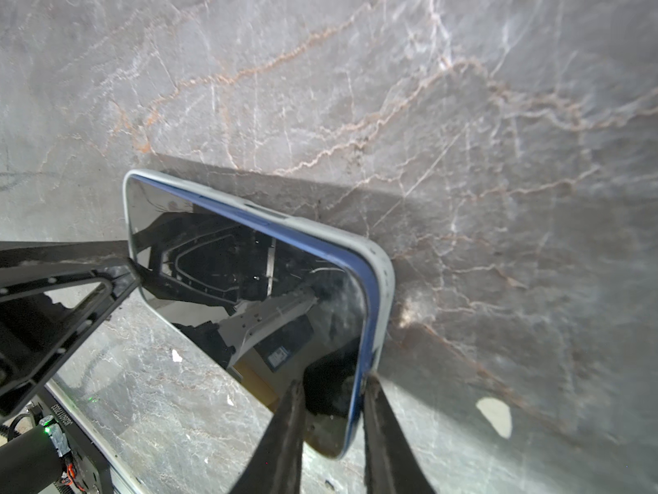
Would the surface at <452, 432> be more than 5 cm from the camera in this shot? Answer: yes
Give me the range from the camera to the surface at <258, 222>. In cm, please. Reply in plain English. Answer: I'd estimate 10.5 cm.
Relative to the camera, is the surface at <247, 438> nearer than the surface at <277, 36>? Answer: no
Let me know whether the surface at <564, 47> is farther from the camera than 3 cm. Answer: yes
I'd like to know the distance between the surface at <452, 432> and the surface at <564, 47>. In cm, please. Reply in plain English. Answer: Somewhere around 10.8 cm.
